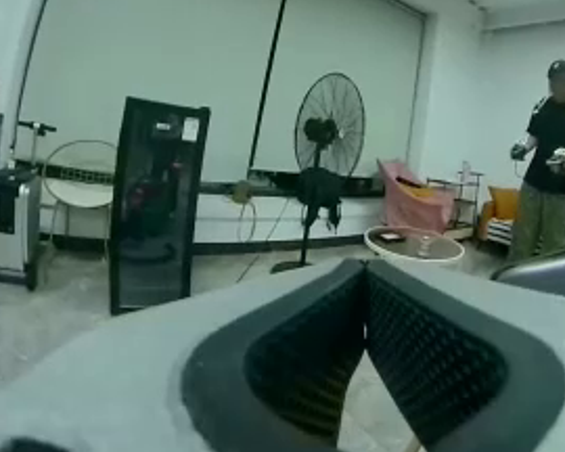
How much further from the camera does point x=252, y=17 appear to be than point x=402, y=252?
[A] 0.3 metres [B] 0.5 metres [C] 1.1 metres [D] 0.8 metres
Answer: [B] 0.5 metres
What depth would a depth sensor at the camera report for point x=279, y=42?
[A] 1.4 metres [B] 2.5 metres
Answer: [B] 2.5 metres
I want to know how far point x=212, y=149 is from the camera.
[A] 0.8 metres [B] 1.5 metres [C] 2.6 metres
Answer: [C] 2.6 metres
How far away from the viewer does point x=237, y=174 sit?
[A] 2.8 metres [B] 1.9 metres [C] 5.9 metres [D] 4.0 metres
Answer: [A] 2.8 metres
